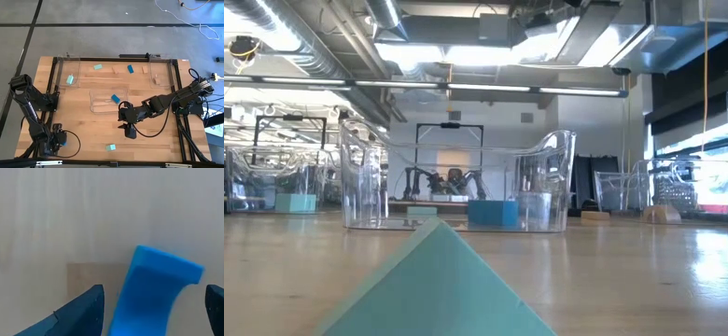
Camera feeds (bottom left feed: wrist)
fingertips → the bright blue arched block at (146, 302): 1 centimetre
